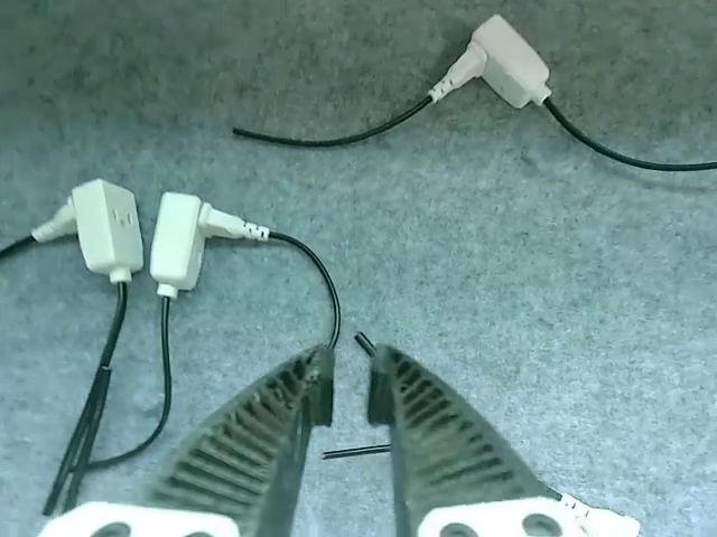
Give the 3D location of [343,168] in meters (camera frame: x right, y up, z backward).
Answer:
(-0.018, 0.061, -0.305)

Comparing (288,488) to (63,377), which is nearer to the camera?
(288,488)

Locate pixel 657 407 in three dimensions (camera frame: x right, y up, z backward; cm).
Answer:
(15.5, -7.6, -27.6)

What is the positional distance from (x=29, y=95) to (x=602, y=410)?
0.392m

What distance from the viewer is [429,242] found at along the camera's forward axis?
29.7cm

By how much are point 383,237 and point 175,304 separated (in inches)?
5.05

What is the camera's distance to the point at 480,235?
29.6 cm

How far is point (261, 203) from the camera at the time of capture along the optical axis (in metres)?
0.304

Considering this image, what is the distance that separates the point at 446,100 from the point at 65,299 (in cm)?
25.7

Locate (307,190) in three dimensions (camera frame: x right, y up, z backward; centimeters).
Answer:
(-3.9, 4.7, -30.4)

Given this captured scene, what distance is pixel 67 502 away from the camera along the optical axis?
273 mm

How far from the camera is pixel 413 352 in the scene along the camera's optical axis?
0.287 metres

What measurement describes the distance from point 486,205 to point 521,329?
7.5 centimetres

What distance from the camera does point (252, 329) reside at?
0.292m

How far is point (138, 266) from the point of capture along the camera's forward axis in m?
0.290

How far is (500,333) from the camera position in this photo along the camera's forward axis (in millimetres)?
286

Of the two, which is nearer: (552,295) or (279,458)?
(279,458)

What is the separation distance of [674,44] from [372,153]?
7.87 inches

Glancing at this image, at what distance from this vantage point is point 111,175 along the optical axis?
12.15 inches

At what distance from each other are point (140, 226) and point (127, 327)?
0.197 feet

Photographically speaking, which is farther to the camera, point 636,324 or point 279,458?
point 636,324
